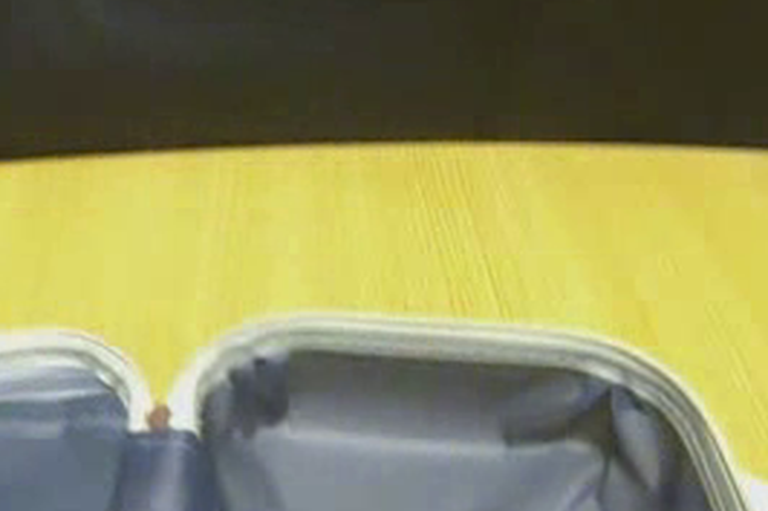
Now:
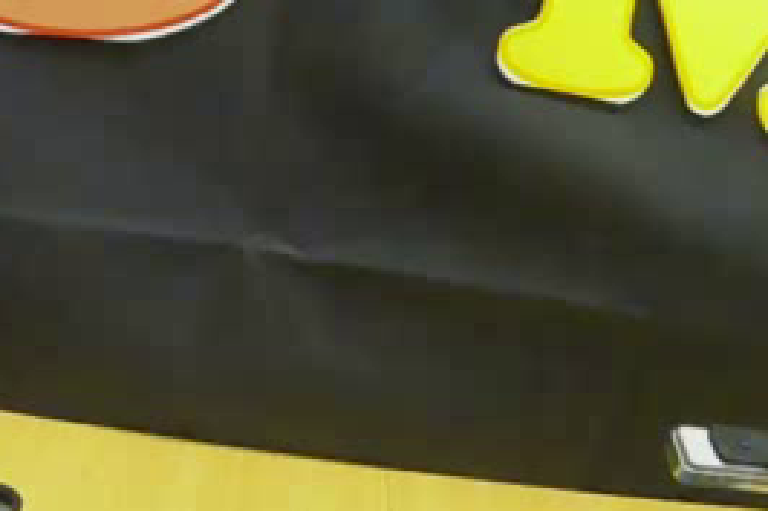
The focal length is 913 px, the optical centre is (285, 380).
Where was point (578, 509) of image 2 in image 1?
[471, 181]
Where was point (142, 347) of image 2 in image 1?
out of view
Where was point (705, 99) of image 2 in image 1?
out of view
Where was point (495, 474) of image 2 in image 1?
[363, 152]
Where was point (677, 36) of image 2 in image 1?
out of view
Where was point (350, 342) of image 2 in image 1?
[144, 25]
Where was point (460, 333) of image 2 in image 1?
out of view
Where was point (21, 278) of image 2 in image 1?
out of view
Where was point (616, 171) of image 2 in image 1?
out of view
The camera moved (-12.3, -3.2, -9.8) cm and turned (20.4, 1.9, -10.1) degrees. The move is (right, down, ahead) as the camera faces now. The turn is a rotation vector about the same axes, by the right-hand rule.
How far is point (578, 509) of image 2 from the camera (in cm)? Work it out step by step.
Match in image 1: (471, 181)
Lens distortion: too large to triangulate
Estimated depth: about 68.6 cm
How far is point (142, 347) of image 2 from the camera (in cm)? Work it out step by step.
Match in image 1: out of view, so can't triangulate
Estimated depth: about 67.5 cm
